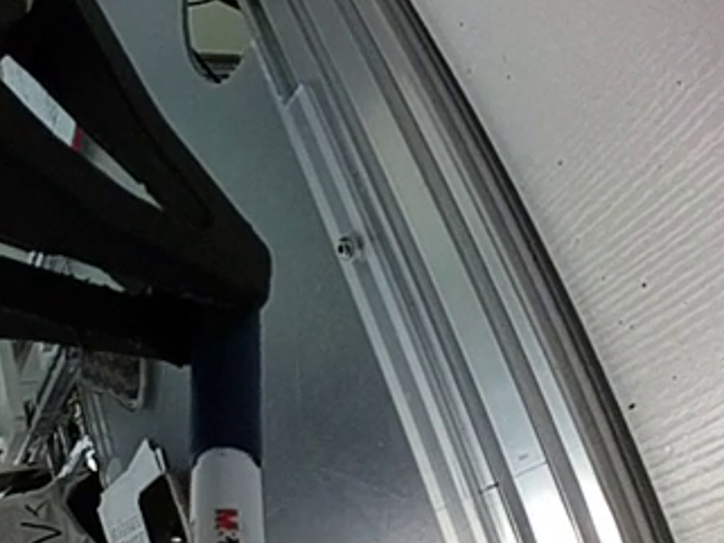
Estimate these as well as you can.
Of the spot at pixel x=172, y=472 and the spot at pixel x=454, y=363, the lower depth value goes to the spot at pixel x=454, y=363.
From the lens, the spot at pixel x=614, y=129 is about 0.25 meters away.
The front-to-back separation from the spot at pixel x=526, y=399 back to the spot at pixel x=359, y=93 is 0.06 meters.
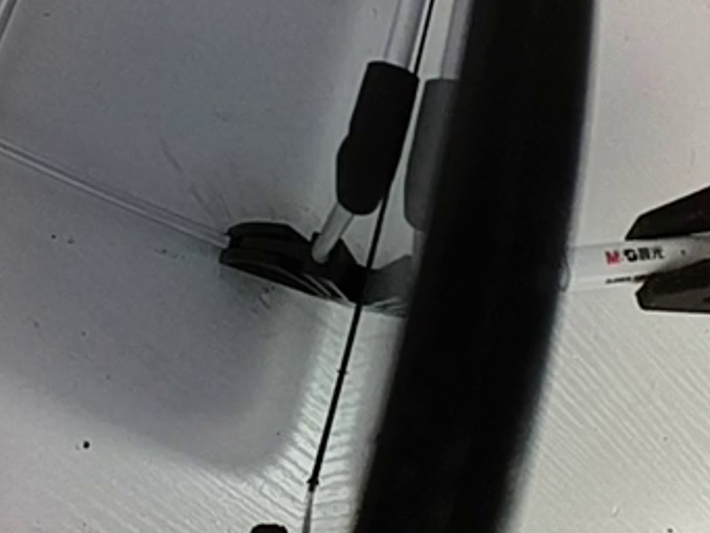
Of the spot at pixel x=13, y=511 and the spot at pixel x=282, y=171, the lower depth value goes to the spot at pixel x=13, y=511.
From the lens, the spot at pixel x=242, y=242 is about 0.24 meters away.
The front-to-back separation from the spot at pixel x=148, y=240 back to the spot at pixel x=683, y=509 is 0.10 meters.
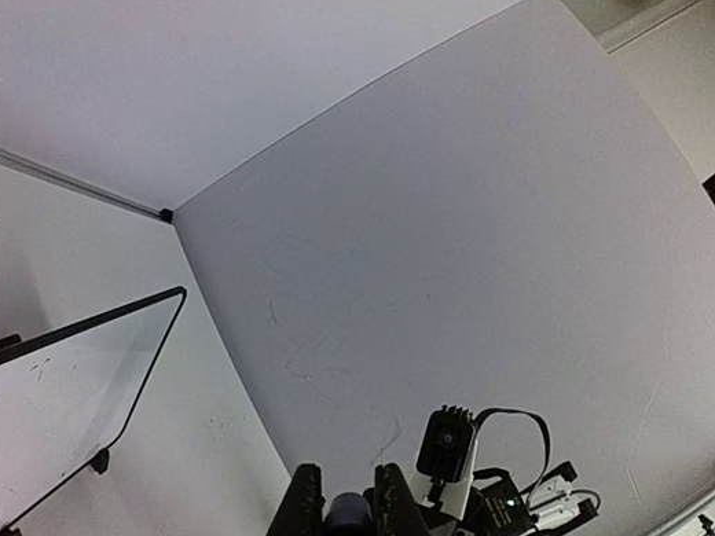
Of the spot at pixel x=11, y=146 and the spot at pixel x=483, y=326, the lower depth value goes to the spot at pixel x=11, y=146.
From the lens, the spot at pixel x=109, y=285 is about 0.64 meters away.
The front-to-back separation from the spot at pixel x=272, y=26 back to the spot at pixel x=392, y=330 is 0.21 meters.
